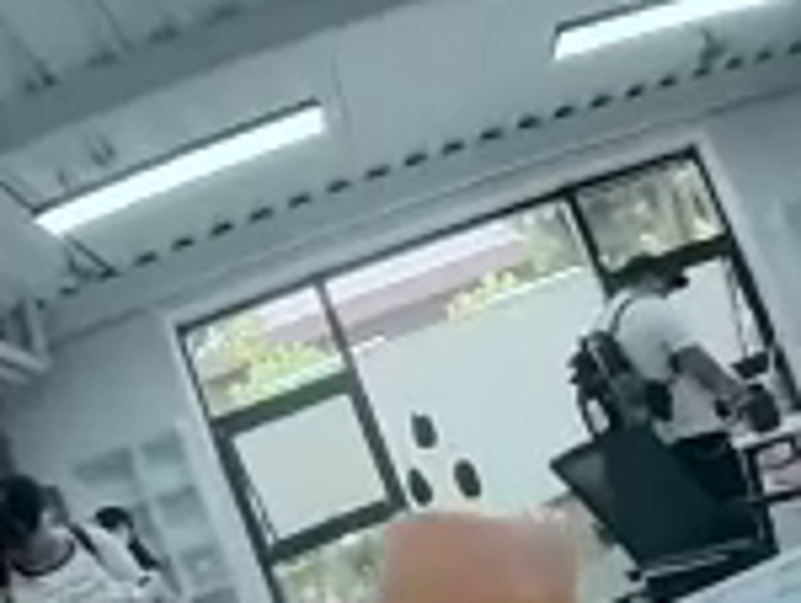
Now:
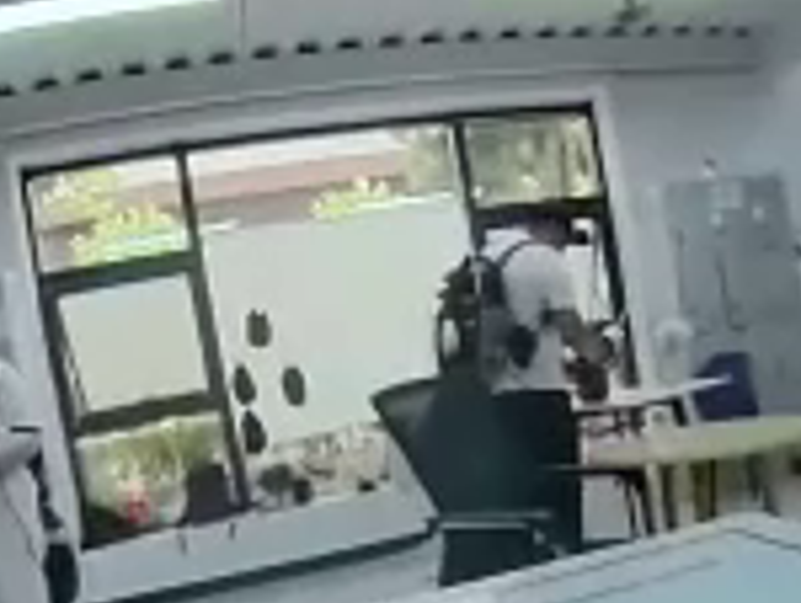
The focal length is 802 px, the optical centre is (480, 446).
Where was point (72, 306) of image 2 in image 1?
[245, 443]
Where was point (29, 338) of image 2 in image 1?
[211, 480]
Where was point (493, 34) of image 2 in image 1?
[586, 104]
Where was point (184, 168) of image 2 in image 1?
[325, 297]
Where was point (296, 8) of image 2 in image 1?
[398, 123]
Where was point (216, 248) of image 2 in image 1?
[369, 363]
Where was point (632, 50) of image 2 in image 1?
[722, 86]
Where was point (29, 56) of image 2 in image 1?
[163, 219]
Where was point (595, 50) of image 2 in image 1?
[686, 95]
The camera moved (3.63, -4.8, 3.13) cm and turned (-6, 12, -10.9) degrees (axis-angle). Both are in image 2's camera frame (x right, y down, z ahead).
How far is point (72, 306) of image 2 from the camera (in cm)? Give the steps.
Match in image 1: (245, 443)
Lens distortion: too large to triangulate
Estimated depth ≈ 421.9 cm
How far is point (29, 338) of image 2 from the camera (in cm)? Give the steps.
Match in image 1: (211, 480)
Lens distortion: too large to triangulate
Estimated depth ≈ 400.2 cm
